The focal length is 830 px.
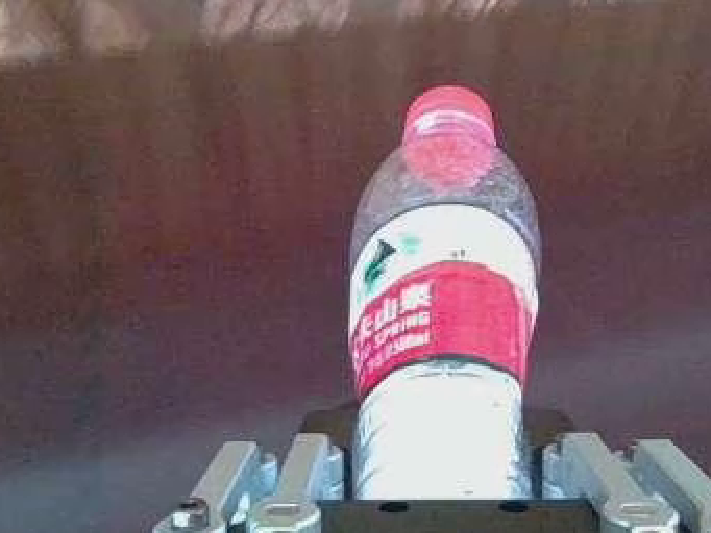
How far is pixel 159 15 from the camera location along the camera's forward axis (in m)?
1.28

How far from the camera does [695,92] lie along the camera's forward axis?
16.17 inches

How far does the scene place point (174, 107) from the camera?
1.339 ft

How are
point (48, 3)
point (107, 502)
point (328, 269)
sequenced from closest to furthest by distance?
point (107, 502) → point (328, 269) → point (48, 3)

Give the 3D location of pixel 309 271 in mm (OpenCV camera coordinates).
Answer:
(-17, 2, 314)

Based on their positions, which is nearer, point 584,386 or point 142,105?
point 584,386

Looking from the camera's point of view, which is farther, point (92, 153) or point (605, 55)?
point (605, 55)

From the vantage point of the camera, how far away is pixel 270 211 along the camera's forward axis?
34.2 centimetres

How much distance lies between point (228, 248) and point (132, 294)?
0.04 metres

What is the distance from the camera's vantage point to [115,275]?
0.32 m

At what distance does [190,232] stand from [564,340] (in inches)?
6.01

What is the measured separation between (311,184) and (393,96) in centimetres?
8.3

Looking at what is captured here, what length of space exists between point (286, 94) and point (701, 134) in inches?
8.03

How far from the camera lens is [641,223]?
331mm

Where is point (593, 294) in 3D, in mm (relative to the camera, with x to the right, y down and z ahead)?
(88, 10, 300)

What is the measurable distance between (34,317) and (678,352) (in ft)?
0.74

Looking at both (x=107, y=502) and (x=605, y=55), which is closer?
(x=107, y=502)

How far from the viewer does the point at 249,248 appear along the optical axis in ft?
1.07

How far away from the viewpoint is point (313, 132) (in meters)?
0.39

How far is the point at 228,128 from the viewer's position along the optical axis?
392mm

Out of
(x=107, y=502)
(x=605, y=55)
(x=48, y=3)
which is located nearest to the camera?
(x=107, y=502)

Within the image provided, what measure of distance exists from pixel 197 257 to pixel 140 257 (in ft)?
0.07

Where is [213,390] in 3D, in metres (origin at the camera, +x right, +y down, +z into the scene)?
(-0.046, 0.040, 0.272)
